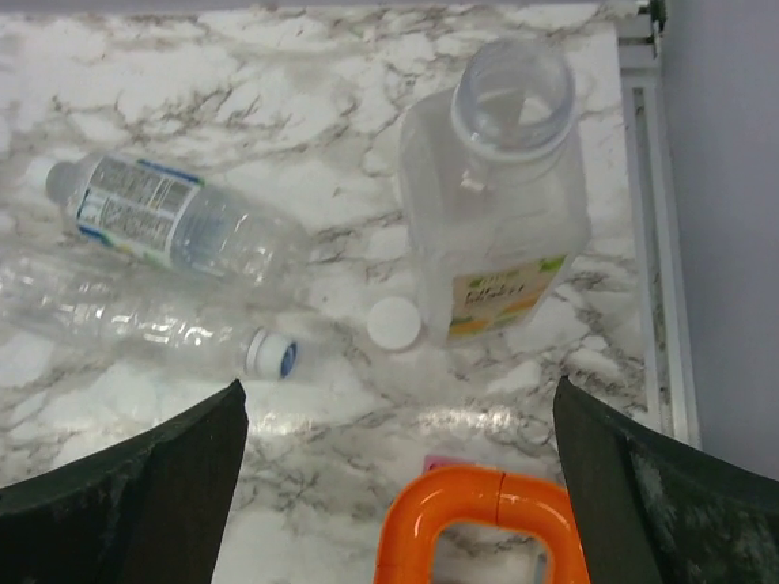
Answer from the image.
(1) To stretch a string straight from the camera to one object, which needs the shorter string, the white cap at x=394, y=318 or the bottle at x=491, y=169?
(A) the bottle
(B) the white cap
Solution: A
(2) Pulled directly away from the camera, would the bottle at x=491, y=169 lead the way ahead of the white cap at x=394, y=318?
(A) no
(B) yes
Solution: A
